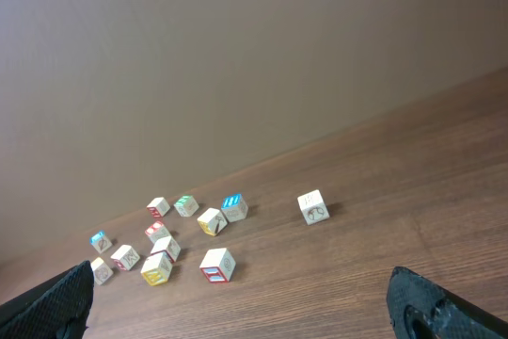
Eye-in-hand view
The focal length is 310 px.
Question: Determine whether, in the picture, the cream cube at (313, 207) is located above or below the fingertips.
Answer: above

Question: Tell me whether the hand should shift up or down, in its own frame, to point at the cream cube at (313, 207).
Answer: down

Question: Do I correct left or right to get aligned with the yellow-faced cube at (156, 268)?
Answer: left

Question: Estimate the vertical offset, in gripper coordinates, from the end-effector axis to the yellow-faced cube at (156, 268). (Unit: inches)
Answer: 9.1 in down

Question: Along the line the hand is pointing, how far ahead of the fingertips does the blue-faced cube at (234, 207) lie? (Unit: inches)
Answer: 13.2 in

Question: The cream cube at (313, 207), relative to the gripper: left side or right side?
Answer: right

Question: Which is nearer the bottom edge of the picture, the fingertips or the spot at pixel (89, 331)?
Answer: the spot at pixel (89, 331)

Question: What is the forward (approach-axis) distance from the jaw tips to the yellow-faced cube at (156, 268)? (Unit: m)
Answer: 0.255 m

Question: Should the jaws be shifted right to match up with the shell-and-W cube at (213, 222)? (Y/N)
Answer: N

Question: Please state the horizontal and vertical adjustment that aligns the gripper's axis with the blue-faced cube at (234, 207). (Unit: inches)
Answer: 0.5 in left, 7.1 in down

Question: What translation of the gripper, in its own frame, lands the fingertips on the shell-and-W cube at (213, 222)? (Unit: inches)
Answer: 1.8 in left, 7.9 in down, 12.8 in forward

